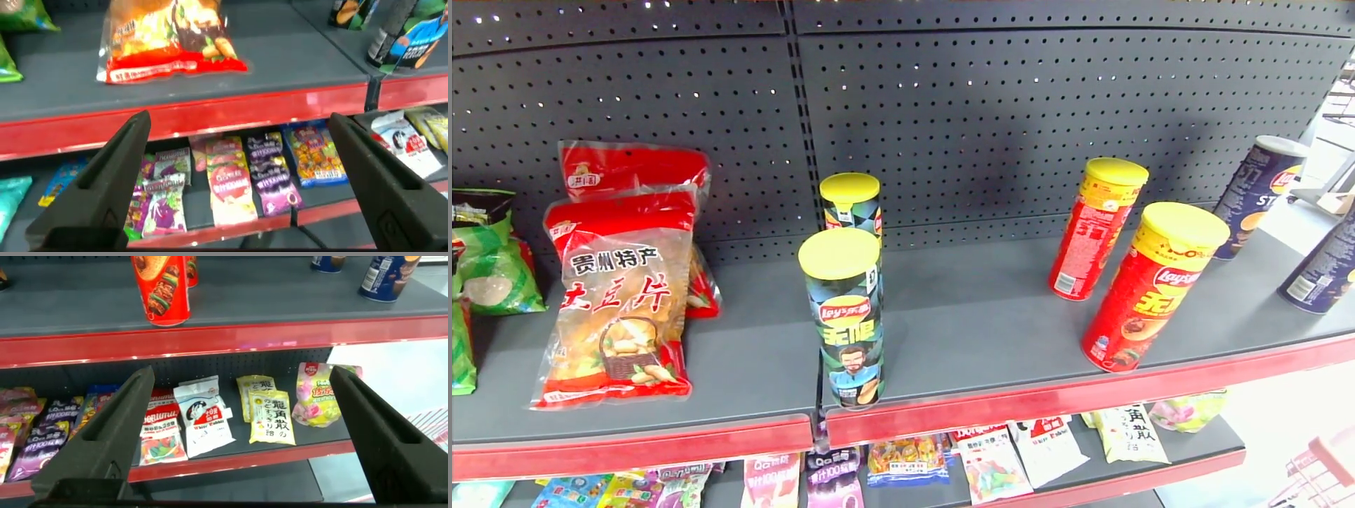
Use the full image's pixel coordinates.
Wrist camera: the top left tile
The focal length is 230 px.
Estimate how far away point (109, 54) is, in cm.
28.4
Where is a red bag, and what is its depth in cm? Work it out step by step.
Location: (168, 42)
Edges: (102, 42), (231, 42)
Size in pixels = 231 - 102 = 129 px
True size ≈ 16.5 cm
Distance from the camera = focal length × true size / size in pixels = 230 × 16.5 / 129 = 29.4 cm
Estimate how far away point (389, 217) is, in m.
0.082
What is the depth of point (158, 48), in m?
0.274
